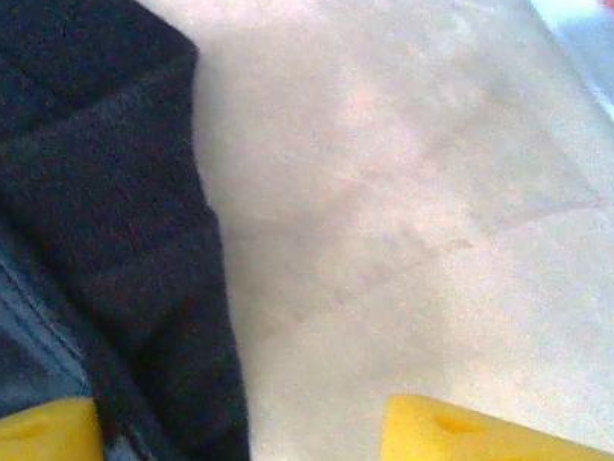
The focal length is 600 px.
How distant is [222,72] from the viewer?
93mm

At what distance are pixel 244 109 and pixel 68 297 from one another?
41mm

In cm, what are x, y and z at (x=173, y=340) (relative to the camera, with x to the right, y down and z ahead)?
(-2.2, 1.8, 9.5)

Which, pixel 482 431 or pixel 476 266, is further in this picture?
pixel 476 266

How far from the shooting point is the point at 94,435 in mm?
88

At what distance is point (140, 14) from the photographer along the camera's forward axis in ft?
0.288

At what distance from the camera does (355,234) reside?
10.1 centimetres

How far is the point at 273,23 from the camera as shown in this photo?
3.63 inches

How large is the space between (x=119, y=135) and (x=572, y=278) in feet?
0.258

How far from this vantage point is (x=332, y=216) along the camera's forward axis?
10.0 centimetres

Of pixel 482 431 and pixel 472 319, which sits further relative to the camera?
pixel 472 319

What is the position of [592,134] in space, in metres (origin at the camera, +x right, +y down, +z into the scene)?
(0.046, -0.016, 0.102)

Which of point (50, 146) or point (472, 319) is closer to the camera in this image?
point (50, 146)

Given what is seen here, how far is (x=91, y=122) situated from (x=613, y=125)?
83mm

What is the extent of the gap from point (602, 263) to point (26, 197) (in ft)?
0.311

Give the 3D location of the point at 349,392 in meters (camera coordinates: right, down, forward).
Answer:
(0.007, 0.028, 0.108)

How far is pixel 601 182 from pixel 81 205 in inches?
3.31

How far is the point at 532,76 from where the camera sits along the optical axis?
98 millimetres

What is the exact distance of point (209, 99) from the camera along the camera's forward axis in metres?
0.094

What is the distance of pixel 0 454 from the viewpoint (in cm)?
6.9
